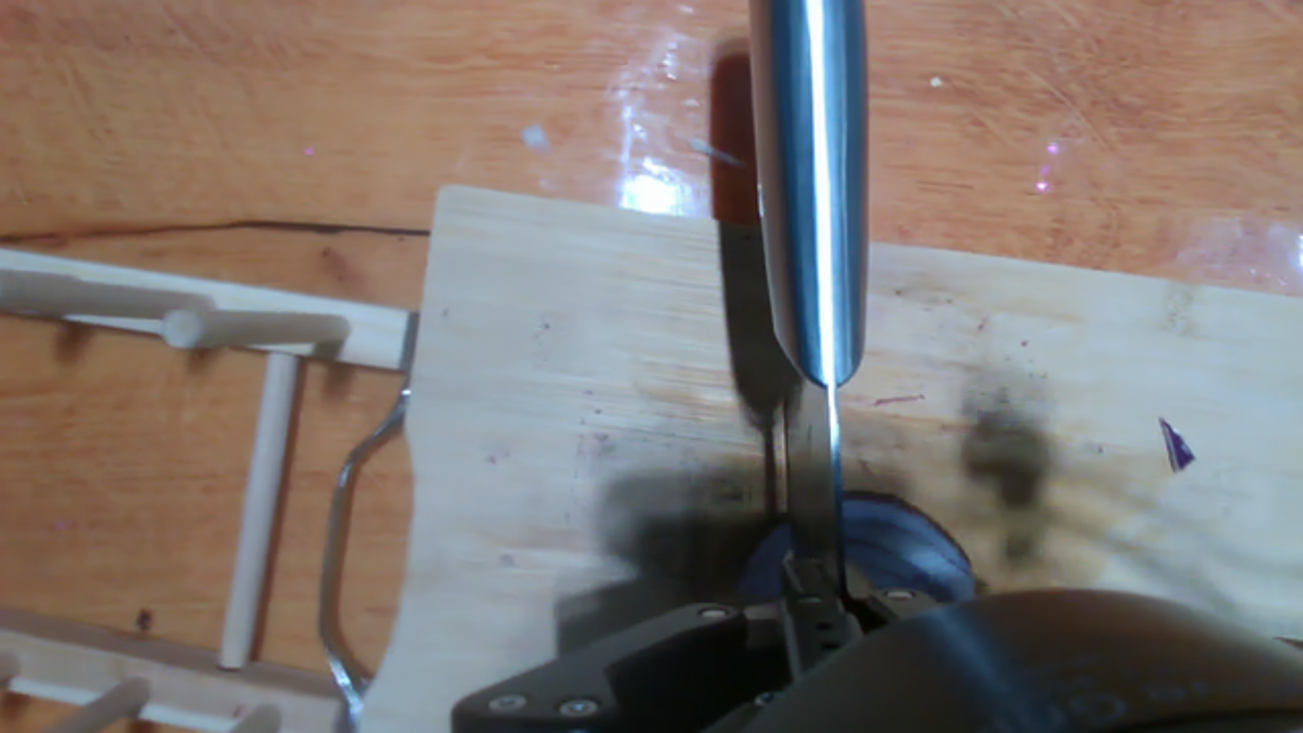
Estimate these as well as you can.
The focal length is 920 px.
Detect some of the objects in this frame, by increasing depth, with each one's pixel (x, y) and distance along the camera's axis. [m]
1. wooden dish rack: [108, 677], 0.291 m
2. wooden cutting board: [591, 428], 0.291 m
3. purple vegetable piece: [1179, 453], 0.293 m

